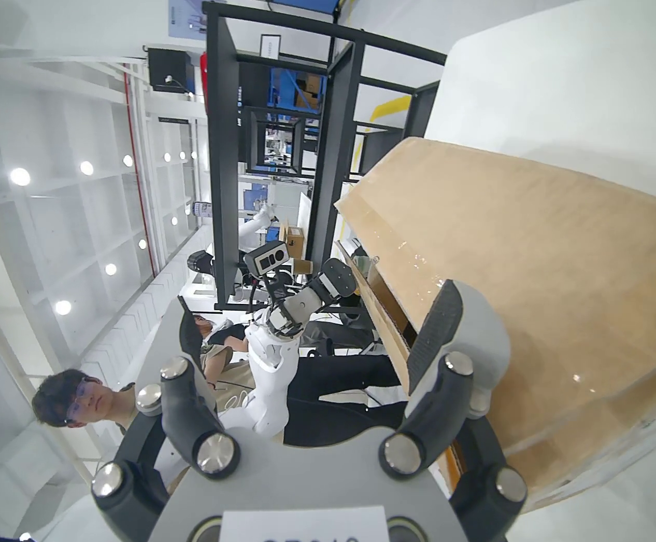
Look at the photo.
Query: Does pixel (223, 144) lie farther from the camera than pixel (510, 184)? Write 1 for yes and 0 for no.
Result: 1
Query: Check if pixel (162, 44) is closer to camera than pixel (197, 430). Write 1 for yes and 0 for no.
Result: 0
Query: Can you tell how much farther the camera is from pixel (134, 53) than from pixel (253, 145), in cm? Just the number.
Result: 130
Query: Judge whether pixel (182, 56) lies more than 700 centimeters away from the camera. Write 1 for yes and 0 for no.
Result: 0
